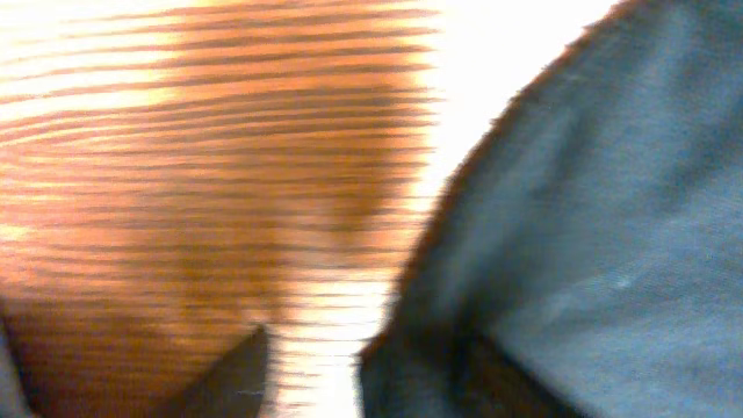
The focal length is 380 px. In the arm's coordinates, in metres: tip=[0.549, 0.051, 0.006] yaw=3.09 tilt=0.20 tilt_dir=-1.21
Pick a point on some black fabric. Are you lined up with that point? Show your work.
Black fabric: at (576, 266)
Going straight down, the gripper lands at: (372, 326)
Error right in the picture ≈ 0.049 m
Error up in the picture ≈ 0.022 m
Picture right, in the arm's axes = (cos(yaw), sin(yaw)) = (cos(3.09), sin(3.09)) = (-0.999, 0.052)
Picture up, in the arm's axes = (-sin(yaw), cos(yaw)) = (-0.052, -0.999)
Move = error right * picture right + error up * picture up = 0.049 * (-0.999, 0.052) + 0.022 * (-0.052, -0.999) = (-0.050, -0.019) m
New position = tip + move = (0.549, 0.051) + (-0.050, -0.019) = (0.499, 0.032) m
Distance to move = sqrt((-0.050)^2 + (-0.019)^2) = 0.053 m
Lined up (within 0.02 m)? 0.053 >= 0.02, so no
